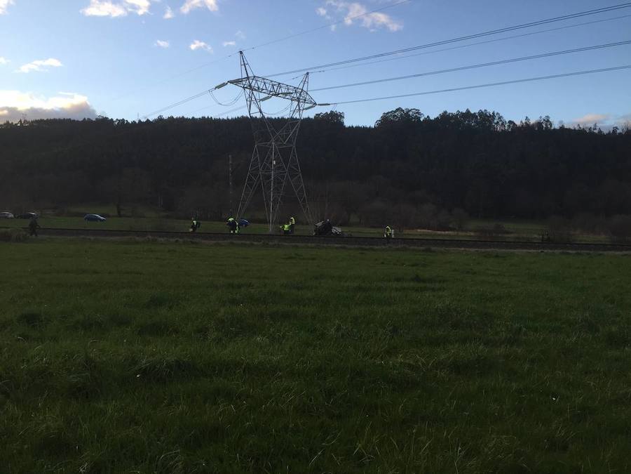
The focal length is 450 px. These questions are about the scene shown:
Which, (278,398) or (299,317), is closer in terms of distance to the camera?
(278,398)

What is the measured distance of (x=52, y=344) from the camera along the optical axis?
559 centimetres

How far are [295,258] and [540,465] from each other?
16.6 m

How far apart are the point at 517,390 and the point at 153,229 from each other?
133ft

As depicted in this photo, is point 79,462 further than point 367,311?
No

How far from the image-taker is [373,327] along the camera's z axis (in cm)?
682

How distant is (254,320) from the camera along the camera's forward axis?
709 centimetres

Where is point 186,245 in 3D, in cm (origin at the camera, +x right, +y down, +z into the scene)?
(-715, 47, 2491)

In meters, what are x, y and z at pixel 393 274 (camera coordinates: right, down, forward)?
(2.43, 1.16, 13.95)

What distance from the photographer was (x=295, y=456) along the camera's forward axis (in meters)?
3.32

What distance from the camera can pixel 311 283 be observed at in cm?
1138

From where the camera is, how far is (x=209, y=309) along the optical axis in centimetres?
777

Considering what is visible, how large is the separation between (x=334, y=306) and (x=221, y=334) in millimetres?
2728

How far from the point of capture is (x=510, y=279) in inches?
539

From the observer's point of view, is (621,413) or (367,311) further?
(367,311)

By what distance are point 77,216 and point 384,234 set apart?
5408 centimetres

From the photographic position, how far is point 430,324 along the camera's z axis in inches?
285

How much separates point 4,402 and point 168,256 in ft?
49.4

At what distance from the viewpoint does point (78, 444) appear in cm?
333

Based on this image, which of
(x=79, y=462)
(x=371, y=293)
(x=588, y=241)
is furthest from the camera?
(x=588, y=241)

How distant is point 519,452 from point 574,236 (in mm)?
47608

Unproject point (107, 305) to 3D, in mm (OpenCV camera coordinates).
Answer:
(-3719, 1229, 8016)

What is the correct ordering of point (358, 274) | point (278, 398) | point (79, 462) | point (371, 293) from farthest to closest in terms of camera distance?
point (358, 274), point (371, 293), point (278, 398), point (79, 462)
